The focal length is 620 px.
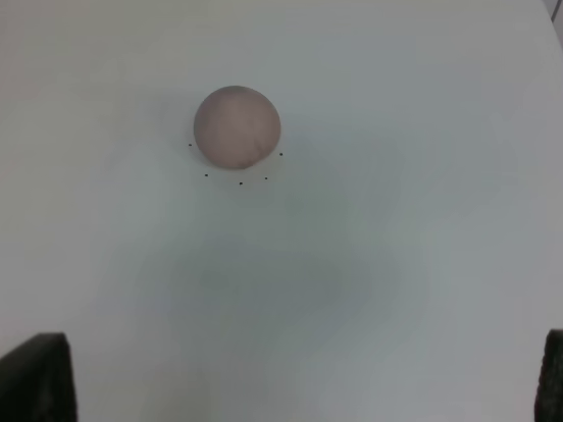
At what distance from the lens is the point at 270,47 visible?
0.552 metres

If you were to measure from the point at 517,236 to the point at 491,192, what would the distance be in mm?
42

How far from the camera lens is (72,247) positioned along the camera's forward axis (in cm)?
40.4

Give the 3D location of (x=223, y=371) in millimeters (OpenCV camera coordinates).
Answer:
(-32, 91, 351)

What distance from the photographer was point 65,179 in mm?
441

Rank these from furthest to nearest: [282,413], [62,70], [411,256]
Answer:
[62,70], [411,256], [282,413]

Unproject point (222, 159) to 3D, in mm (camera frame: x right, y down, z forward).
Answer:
(-40, -35, 420)

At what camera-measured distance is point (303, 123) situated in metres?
0.488

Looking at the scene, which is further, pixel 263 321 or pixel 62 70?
pixel 62 70

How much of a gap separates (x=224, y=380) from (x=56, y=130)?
0.796 ft

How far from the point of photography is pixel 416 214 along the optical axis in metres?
0.431

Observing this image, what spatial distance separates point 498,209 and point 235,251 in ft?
0.613

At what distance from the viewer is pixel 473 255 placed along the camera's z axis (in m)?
0.410

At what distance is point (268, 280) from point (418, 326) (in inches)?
3.77

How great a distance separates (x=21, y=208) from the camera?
42.3cm

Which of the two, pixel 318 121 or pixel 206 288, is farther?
pixel 318 121

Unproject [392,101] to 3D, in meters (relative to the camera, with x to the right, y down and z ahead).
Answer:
(0.091, -0.090, 0.509)

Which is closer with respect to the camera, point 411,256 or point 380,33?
point 411,256

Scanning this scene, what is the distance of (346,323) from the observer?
0.373 m

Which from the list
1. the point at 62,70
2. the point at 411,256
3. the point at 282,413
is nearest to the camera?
the point at 282,413

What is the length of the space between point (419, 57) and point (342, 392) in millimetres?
325

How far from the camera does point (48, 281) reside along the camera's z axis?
1.266ft

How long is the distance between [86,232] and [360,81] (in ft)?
0.846
